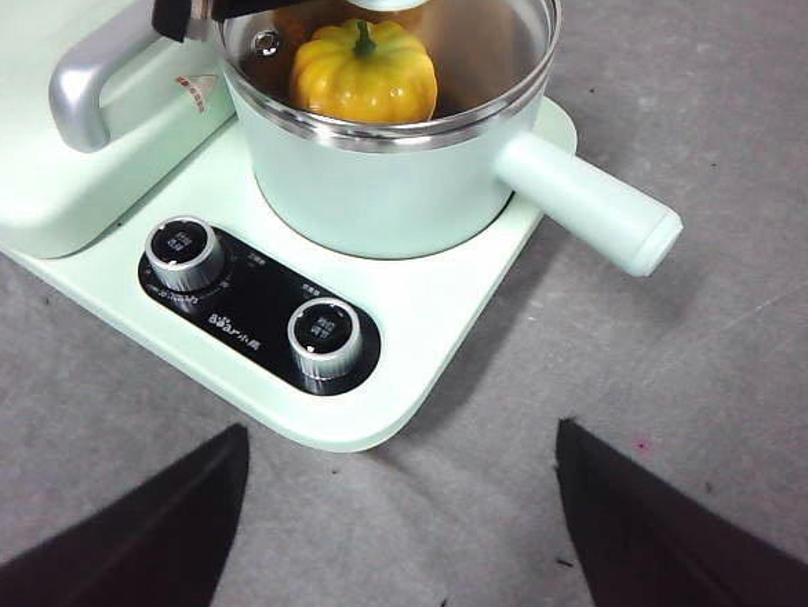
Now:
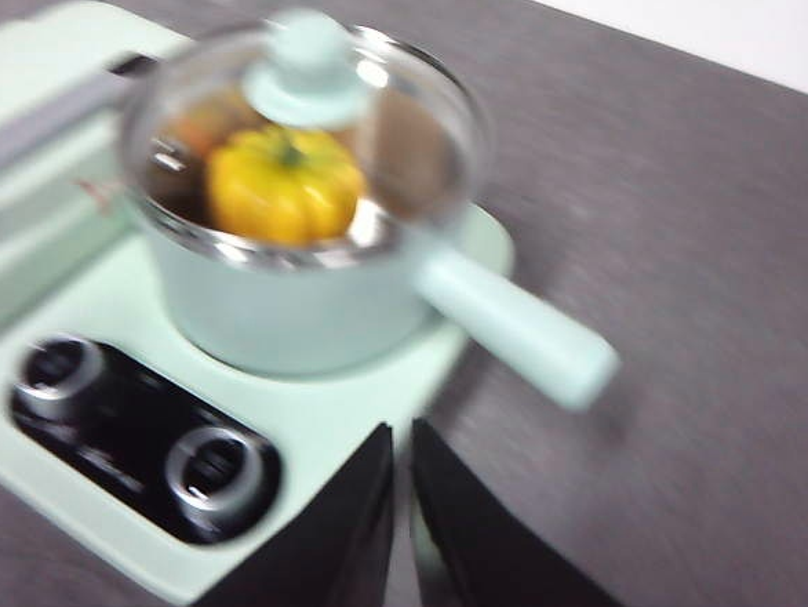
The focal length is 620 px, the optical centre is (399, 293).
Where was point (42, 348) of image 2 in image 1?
[164, 228]
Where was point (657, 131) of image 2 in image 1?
[727, 19]
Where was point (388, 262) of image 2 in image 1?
[469, 142]
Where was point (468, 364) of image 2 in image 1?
[536, 255]
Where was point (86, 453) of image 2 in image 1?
[212, 318]
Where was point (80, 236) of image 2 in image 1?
[185, 132]
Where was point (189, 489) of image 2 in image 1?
[304, 344]
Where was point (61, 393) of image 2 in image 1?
[186, 267]
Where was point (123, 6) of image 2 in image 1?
out of view
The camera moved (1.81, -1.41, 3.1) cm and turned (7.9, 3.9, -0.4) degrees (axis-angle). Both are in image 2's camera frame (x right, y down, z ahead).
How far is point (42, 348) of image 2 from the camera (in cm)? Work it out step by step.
Same point in image 1: (164, 228)
Lens distortion: small
Without the rotation = (164, 228) rotated by (-7.9, -3.9, 0.4) degrees = (116, 311)
Shift in x = 116 − 42 = 74 px
Pixels from centre = 116 − 399 = -283 px
Depth = (focal length × move right − pixels from centre × move ahead) / shift = (620 × 1.81 − (-283) × 3.1) / 74 = (1122.2 − (-877.3)) / 74 = 1999.5 / 74 = 27.0 cm
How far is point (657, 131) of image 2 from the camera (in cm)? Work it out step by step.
Same point in image 1: (727, 19)
Lens distortion: small
Without the rotation = (727, 19) rotated by (-7.9, -3.9, 0.4) degrees = (662, 125)
Shift in y = 125 − 131 = -6 px, too small to triangulate
Estimated depth ≈ 53.5 cm
